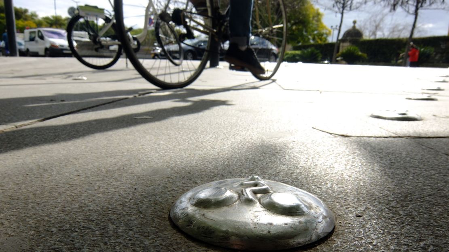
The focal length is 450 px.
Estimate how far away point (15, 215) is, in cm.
168.0
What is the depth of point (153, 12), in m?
3.189
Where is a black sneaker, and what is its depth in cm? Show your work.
Location: (244, 59)
Endpoints: (227, 49), (264, 70)
Span in pixels = √((264 - 227)² + (70 - 49)²) = 43 px
Physical span ≈ 30.6 cm
Depth = focal length · physical span / span in pixels = 450 · 30.6 / 43 = 320.2 cm
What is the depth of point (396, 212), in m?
1.710
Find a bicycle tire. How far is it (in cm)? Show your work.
Location: (99, 56)
Endpoints: (66, 25), (113, 65)
Span in pixels = √((113 - 66)² + (65 - 25)²) = 62 px
Physical span ≈ 59.5 cm
Depth = focal length · physical span / span in pixels = 450 · 59.5 / 62 = 431.9 cm
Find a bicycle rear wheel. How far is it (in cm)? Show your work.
Location: (93, 42)
Endpoints: (70, 20), (115, 63)
Span in pixels = √((115 - 70)² + (63 - 20)²) = 62 px
Physical span ≈ 59.5 cm
Depth = focal length · physical span / span in pixels = 450 · 59.5 / 62 = 431.9 cm
